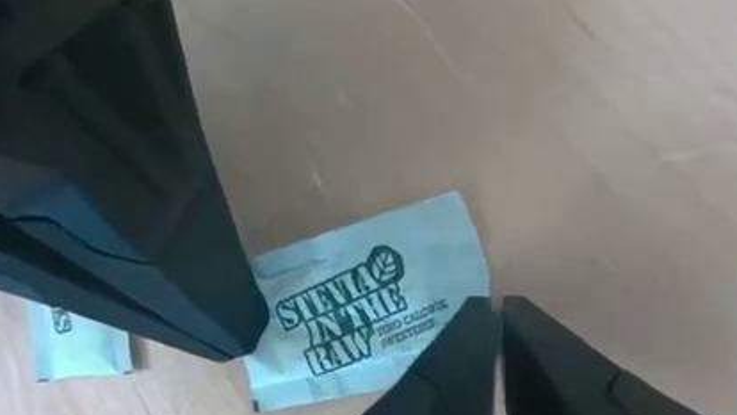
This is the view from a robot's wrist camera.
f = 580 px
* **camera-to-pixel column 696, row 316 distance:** 87 mm
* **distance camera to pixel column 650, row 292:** 90 mm
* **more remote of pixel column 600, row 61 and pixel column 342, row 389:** Pixel column 342, row 389
